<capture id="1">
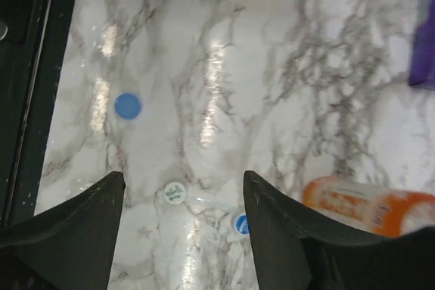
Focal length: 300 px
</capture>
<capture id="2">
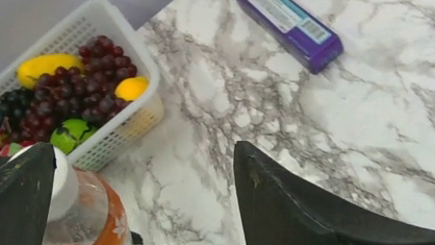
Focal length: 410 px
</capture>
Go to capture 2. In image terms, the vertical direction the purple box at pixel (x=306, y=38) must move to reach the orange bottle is down.
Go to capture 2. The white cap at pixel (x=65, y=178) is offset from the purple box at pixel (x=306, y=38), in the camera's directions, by 232 mm left, 112 mm down and 358 mm back.
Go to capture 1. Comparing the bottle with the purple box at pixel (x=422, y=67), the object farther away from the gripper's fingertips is the purple box.
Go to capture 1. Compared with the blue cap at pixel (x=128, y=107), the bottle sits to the right in the photo.
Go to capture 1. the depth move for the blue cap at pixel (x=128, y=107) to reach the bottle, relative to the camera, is closer
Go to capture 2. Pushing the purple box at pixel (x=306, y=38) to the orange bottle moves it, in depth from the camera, closer
